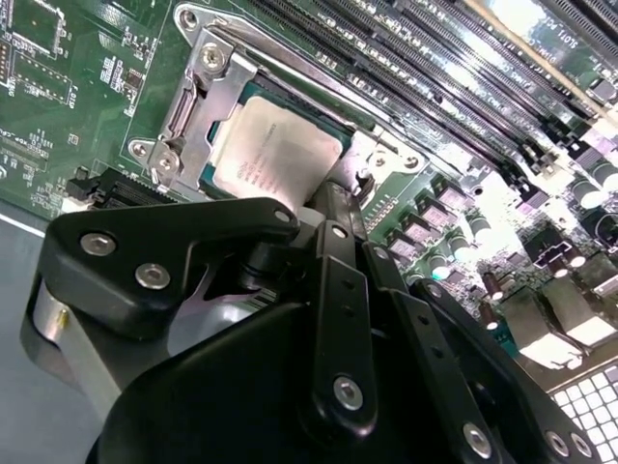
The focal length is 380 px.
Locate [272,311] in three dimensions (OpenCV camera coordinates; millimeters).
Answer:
(-8, 19, 86)

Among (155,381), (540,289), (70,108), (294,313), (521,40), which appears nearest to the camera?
(155,381)

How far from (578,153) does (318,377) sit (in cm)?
12.1

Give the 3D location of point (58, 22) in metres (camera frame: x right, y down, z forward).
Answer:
(-0.086, -0.071, 0.130)

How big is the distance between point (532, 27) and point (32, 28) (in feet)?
0.55

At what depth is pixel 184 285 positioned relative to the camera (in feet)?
0.25

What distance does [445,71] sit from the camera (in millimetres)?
129

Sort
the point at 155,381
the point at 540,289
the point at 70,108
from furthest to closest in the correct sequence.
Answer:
the point at 540,289 → the point at 70,108 → the point at 155,381

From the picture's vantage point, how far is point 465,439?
0.07 meters

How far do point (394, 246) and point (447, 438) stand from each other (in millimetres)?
110

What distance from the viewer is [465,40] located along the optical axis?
0.12 m

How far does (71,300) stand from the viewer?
71 millimetres

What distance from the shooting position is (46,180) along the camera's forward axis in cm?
17.0

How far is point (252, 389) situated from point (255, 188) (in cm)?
10.0

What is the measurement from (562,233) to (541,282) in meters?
0.03

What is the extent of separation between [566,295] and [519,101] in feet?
0.32

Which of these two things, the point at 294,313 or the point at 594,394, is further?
the point at 594,394

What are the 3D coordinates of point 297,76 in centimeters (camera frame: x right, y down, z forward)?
(-0.3, -5.3, 13.3)

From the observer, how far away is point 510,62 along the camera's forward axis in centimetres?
12.5

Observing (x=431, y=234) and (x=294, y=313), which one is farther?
(x=431, y=234)

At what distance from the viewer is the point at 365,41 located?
12.4 centimetres

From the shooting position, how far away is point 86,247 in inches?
2.83
